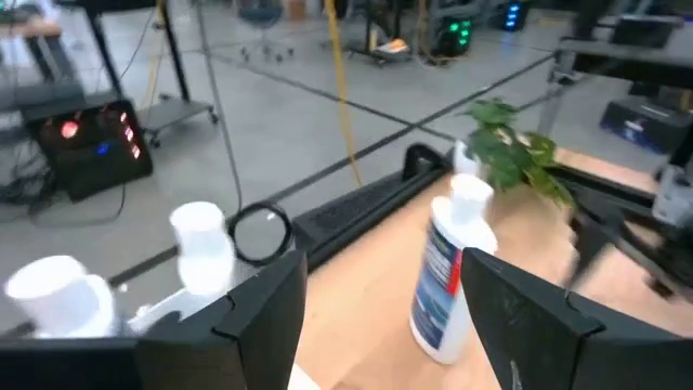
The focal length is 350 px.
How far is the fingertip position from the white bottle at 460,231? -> 0.159 m.
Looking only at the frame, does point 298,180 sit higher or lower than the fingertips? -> Higher.
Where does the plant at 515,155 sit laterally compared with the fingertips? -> Right 0.220 m.
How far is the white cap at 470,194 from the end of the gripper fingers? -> 0.153 m.
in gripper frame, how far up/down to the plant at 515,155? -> Down 0.054 m.
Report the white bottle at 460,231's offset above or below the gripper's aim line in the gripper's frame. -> Down 0.053 m.
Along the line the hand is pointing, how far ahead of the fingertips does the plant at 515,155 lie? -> 0.382 m.
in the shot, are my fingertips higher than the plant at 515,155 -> No.
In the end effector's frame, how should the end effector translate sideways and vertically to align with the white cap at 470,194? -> Right 0.073 m, down 0.024 m.
